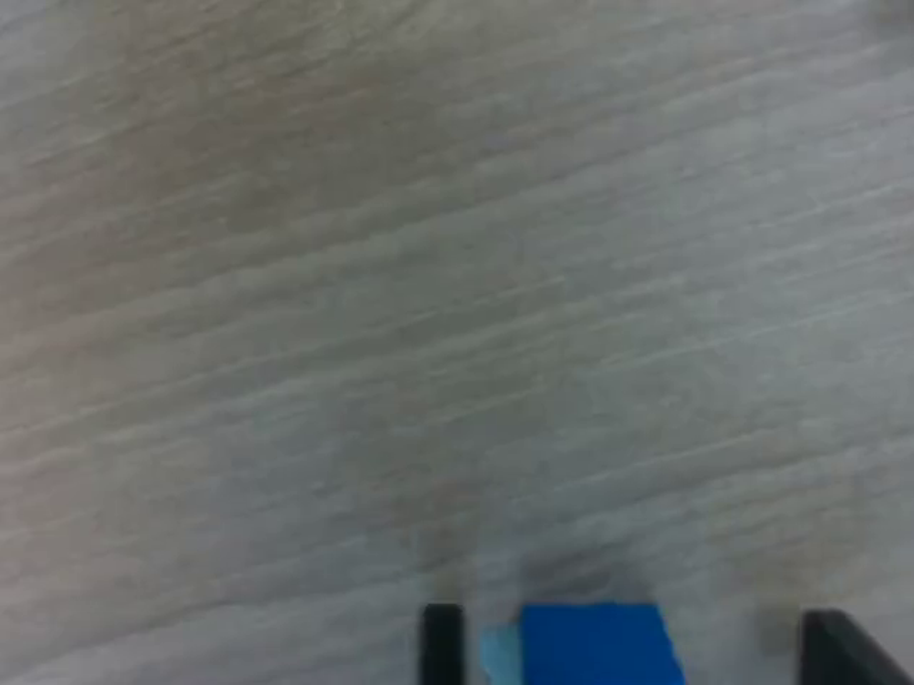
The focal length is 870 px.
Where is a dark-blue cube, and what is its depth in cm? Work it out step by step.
Pixel: (597, 642)
Opposite edges: (523, 644), (671, 644)
Apparent span = 671 - 523 = 148 px
Real span ≈ 2.5 cm
Depth = focal length × real span / apparent span = 870 × 2.5 / 148 = 14.7 cm
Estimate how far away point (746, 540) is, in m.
0.158
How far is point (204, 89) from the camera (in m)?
0.143
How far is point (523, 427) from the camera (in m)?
0.155
